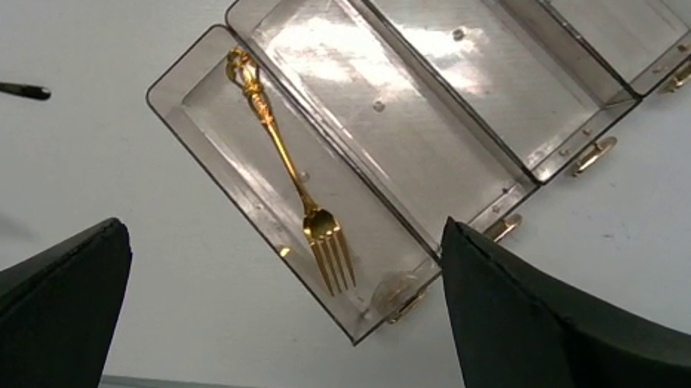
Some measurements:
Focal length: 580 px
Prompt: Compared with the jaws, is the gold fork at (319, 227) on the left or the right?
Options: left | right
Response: right

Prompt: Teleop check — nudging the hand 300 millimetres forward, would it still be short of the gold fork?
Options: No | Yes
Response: No

